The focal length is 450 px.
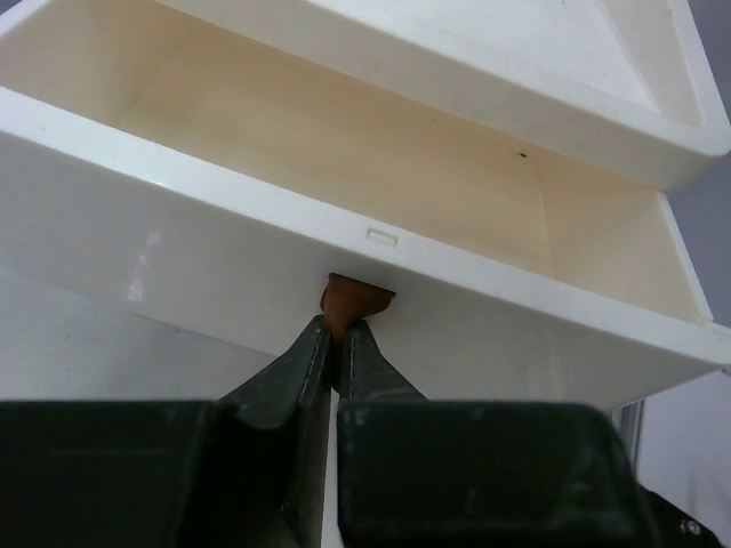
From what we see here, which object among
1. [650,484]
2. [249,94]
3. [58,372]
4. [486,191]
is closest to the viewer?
[249,94]

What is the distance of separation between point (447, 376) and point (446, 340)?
0.085ft

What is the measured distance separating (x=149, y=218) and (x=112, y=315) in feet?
0.752

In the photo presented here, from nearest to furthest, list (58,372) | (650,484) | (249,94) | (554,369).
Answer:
(554,369), (249,94), (58,372), (650,484)

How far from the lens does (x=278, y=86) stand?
25.2 centimetres

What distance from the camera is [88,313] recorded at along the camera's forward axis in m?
0.312

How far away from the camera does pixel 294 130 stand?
0.239 metres

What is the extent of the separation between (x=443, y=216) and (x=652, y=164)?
98mm

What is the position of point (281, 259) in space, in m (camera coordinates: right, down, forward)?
(-0.021, -0.005, 0.128)

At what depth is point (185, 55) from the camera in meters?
0.242

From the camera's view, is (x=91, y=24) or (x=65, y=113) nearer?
(x=65, y=113)

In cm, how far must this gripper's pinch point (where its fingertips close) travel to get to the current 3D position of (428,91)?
9.2

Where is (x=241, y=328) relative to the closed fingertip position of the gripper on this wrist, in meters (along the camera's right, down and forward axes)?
(-0.037, 0.002, 0.016)

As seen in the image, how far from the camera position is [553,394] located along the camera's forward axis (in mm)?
170

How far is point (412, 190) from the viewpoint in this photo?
0.804 ft

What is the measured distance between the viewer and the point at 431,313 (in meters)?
0.138

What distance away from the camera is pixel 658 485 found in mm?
378

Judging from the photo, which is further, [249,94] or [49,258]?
[249,94]

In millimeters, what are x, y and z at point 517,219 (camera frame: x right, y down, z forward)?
(94, -34, 260)

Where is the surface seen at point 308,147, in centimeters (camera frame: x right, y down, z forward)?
(-2.5, -6.9, 23.6)

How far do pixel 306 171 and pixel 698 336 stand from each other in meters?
0.176

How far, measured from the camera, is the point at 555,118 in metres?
0.165

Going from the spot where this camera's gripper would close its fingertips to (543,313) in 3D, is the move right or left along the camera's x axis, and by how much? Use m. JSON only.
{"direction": "right", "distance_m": 0.059}

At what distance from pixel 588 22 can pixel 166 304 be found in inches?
10.87

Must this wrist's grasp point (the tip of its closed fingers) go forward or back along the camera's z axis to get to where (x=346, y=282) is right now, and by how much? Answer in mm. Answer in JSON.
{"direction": "back", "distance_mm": 20}

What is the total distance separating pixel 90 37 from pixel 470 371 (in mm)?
182
